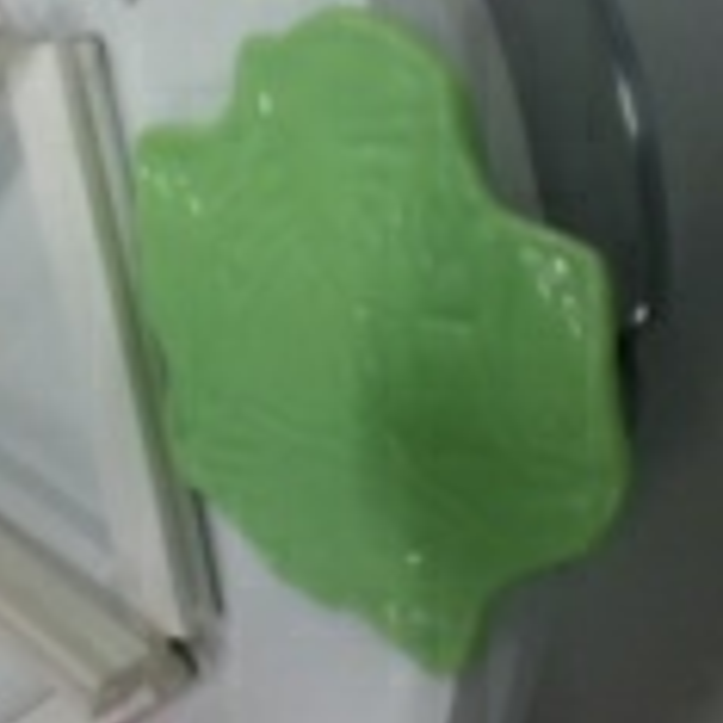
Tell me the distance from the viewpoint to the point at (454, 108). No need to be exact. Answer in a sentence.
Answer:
Seen from the camera, the point at (454, 108) lies at a depth of 89 millimetres.
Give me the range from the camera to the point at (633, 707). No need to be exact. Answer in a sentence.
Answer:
The distance between the lens and the point at (633, 707) is 201 millimetres.
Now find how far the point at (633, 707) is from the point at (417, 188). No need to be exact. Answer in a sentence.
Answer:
The 3D distance between the point at (417, 188) and the point at (633, 707) comes to 152 millimetres.
